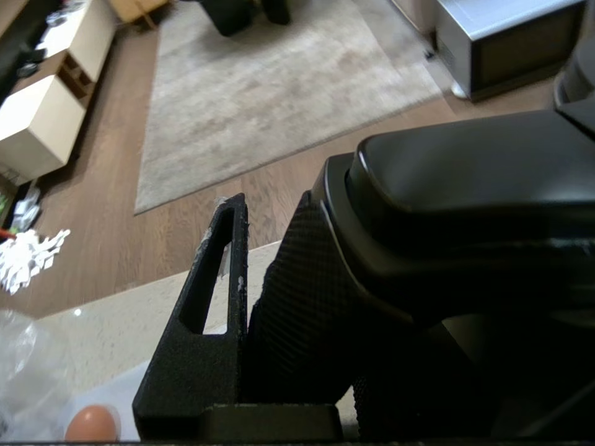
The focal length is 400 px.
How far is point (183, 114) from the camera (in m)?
2.505
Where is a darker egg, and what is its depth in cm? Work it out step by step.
Position in the image: (92, 424)
Opposite edges: (70, 422), (117, 423)
Size in the image = √((117 − 70)² + (423 − 422)²) = 47 px
Physical size ≈ 4.2 cm
Depth = focal length × physical size / size in the image = 400 × 4.2 / 47 = 35.7 cm
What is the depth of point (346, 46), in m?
2.198
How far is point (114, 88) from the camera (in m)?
3.184
